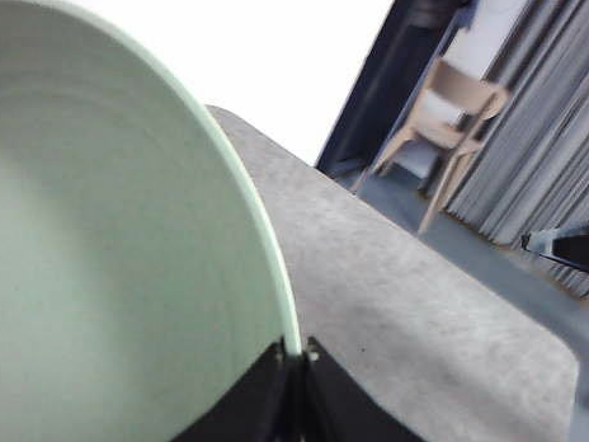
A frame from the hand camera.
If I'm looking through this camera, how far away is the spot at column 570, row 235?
13 inches

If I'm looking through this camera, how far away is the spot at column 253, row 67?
47 inches

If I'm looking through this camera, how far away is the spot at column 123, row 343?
7 inches

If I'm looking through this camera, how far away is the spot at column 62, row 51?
6 inches

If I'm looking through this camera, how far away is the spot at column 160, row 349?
7 inches

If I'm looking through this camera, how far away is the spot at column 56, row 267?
7 inches

